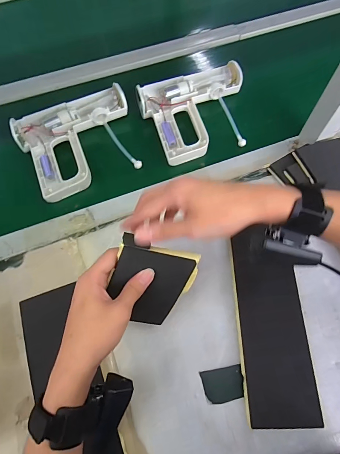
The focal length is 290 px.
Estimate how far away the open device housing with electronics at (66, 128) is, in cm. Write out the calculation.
Edge pixels: (15, 142), (127, 104)
Actual size ≈ 22.1 cm
Apparent size = √((127 - 15)² + (142 - 104)²) = 118 px
Depth = focal length · actual size / apparent size = 290 · 22.1 / 118 = 54.3 cm
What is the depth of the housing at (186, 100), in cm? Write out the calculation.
Edge pixels: (138, 105), (243, 78)
Actual size ≈ 21.3 cm
Apparent size = √((243 - 138)² + (105 - 78)²) = 108 px
Depth = focal length · actual size / apparent size = 290 · 21.3 / 108 = 57.2 cm
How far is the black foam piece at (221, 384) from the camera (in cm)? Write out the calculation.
Edge pixels: (203, 388), (243, 380)
Actual size ≈ 5.5 cm
Apparent size = √((243 - 203)² + (388 - 380)²) = 41 px
Depth = focal length · actual size / apparent size = 290 · 5.5 / 41 = 38.9 cm
